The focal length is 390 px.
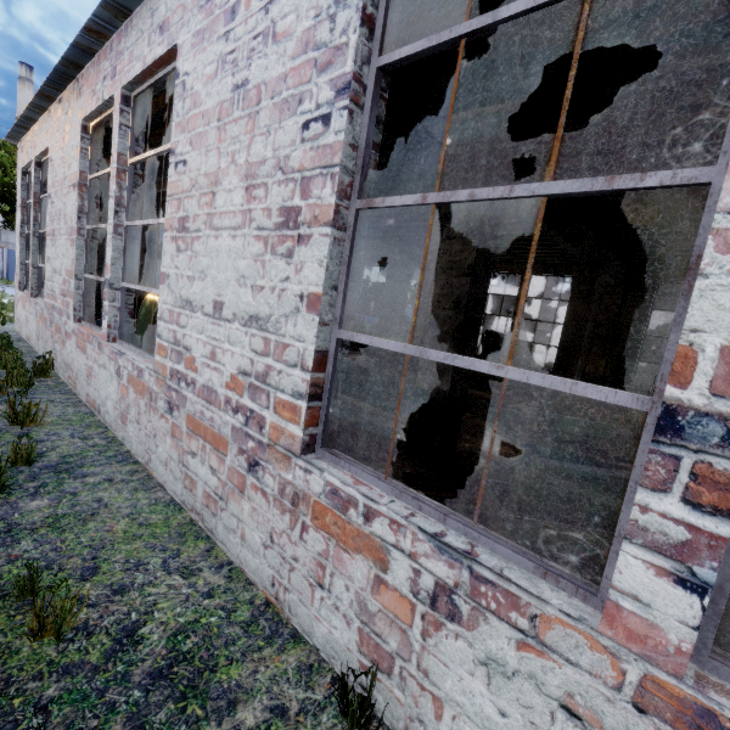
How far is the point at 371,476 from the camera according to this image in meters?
2.24

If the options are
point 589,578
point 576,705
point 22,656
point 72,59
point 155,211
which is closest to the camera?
point 576,705

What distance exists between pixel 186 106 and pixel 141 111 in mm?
2117

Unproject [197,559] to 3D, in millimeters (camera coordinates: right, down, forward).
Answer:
(-1296, 1512, 3019)

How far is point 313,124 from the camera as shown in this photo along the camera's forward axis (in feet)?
7.94

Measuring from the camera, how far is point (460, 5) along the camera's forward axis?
10.5 feet

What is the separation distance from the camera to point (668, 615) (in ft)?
3.97

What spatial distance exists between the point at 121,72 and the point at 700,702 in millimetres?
7177

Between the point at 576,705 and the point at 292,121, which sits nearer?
the point at 576,705

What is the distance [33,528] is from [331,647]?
8.44 ft

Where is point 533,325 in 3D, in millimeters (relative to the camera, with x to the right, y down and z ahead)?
(10111, -2328, 23170)

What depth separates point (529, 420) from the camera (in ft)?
31.1

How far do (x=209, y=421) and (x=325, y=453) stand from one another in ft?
4.40

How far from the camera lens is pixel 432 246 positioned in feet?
43.9

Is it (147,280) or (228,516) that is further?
(147,280)

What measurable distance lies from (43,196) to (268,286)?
31.7ft

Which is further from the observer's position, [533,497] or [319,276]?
[533,497]

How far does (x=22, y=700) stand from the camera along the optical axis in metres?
1.87

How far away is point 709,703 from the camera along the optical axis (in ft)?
3.74

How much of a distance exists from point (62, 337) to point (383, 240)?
28.5 ft

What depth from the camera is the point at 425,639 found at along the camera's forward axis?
1.83 meters

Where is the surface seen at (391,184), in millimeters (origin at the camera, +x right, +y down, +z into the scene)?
(525, -3557, 7761)

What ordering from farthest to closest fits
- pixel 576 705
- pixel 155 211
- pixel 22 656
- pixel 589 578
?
pixel 155 211 > pixel 589 578 > pixel 22 656 > pixel 576 705
